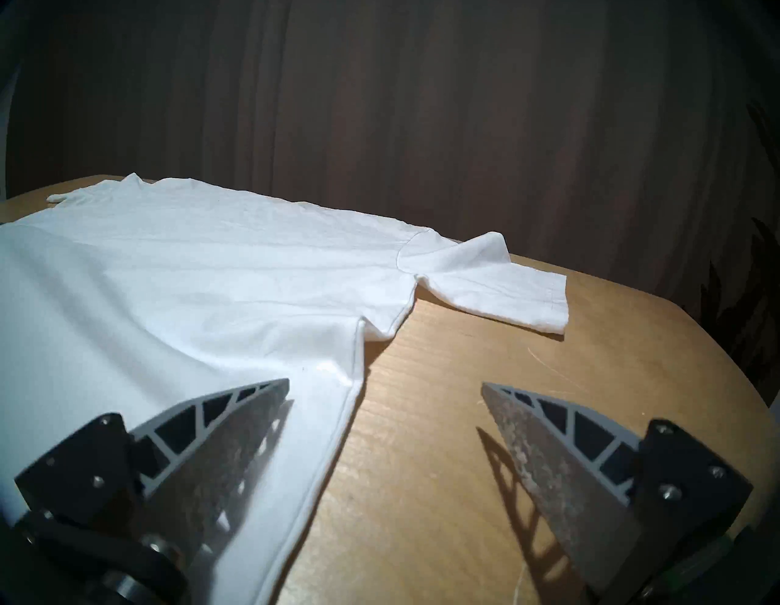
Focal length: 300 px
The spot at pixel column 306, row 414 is 0.00 m above the work surface.
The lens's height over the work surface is 0.10 m.
